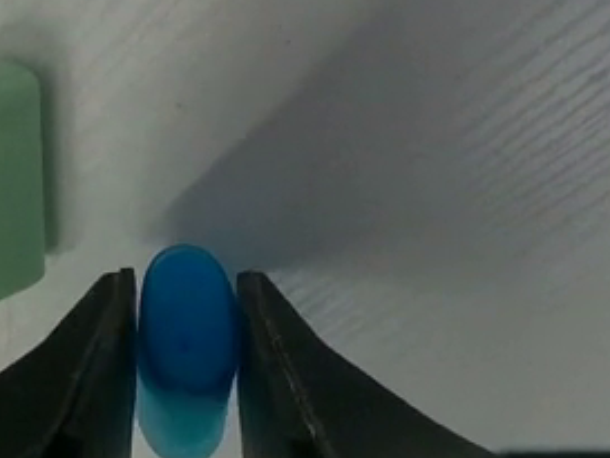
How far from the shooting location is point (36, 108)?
144 millimetres

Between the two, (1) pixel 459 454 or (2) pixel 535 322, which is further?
(2) pixel 535 322

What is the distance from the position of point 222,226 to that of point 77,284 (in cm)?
3.2

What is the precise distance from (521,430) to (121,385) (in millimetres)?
76

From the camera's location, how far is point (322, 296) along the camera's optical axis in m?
0.161

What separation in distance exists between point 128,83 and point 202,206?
0.025 metres

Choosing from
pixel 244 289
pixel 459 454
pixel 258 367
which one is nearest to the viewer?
pixel 459 454

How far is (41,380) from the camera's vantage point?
0.317ft

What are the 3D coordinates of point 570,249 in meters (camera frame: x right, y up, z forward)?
(0.043, -0.003, 0.153)

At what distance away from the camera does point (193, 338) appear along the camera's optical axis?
0.453 feet

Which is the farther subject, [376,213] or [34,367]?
[376,213]

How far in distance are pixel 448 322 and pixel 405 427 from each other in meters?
0.075

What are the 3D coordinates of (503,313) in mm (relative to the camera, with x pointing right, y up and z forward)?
(34, -14, 159)

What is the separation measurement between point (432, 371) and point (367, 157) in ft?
0.140

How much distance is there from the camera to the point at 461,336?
0.161 m

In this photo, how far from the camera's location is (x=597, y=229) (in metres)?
0.151

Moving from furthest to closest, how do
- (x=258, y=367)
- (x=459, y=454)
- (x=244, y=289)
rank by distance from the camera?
(x=244, y=289)
(x=258, y=367)
(x=459, y=454)

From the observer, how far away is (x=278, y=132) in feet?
0.488

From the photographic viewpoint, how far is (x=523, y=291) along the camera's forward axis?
15.7 centimetres

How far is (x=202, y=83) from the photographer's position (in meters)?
0.146

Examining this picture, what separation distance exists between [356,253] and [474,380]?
32mm

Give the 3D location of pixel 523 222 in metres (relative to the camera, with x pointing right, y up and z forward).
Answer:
(0.036, 0.001, 0.151)

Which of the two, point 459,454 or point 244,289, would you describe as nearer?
point 459,454
